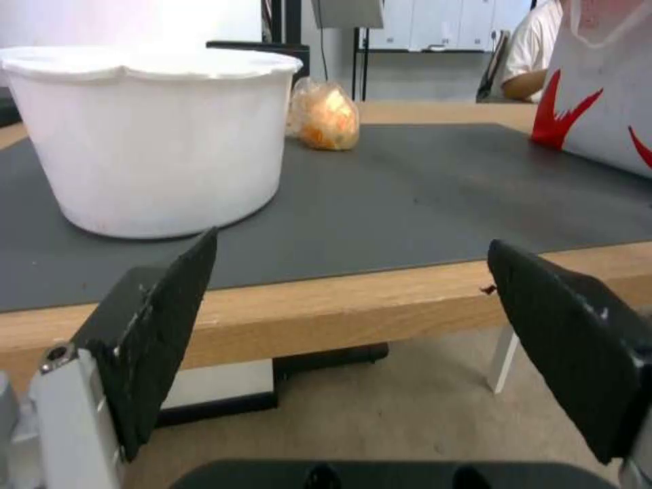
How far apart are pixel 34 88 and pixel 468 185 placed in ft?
1.238

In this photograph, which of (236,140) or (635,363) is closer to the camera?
(635,363)

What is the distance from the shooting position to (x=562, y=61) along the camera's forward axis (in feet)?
1.539

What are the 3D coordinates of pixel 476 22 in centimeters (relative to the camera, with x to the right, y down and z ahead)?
(135.3, -150.4, 292.8)

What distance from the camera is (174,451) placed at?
0.994 m

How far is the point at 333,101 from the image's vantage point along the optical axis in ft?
1.459

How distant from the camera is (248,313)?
191 millimetres

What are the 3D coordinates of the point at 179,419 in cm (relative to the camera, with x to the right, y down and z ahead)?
(-47.2, 42.2, 106.3)

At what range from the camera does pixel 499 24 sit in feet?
9.847

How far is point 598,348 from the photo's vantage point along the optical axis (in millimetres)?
74

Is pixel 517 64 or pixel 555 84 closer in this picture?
pixel 555 84

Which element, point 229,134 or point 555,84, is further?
point 555,84

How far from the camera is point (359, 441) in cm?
104.1

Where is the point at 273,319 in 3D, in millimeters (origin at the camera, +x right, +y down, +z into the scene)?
(-29, 31, 188)

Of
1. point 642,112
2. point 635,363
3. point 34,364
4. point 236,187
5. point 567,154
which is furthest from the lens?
point 567,154

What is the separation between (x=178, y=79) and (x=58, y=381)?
0.164 meters

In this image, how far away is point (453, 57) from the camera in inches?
119.15

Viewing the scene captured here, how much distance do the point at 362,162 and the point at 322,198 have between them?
118 mm

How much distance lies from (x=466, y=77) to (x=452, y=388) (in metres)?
2.659

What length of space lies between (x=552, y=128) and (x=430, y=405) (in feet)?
2.825

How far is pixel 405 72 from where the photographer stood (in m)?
2.928

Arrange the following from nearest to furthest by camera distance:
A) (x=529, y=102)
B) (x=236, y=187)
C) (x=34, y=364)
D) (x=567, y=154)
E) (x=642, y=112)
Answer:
(x=34, y=364) < (x=236, y=187) < (x=642, y=112) < (x=567, y=154) < (x=529, y=102)

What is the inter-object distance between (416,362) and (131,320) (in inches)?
52.70
